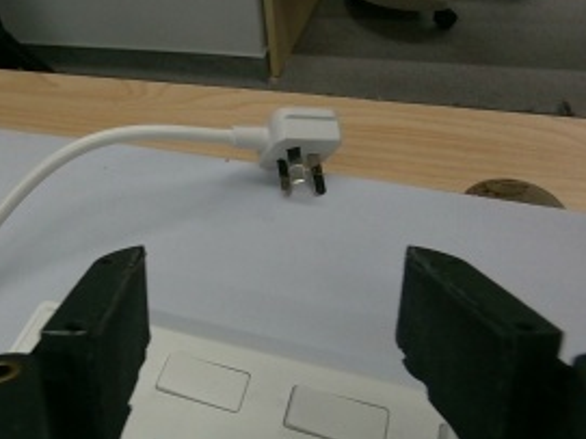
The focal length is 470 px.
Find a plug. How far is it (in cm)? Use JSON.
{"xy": [295, 143], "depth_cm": 22.3}
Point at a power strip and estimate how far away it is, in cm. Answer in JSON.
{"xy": [260, 429], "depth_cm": 14.3}
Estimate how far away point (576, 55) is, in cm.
130.6
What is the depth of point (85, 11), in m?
1.46
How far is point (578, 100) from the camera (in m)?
1.19
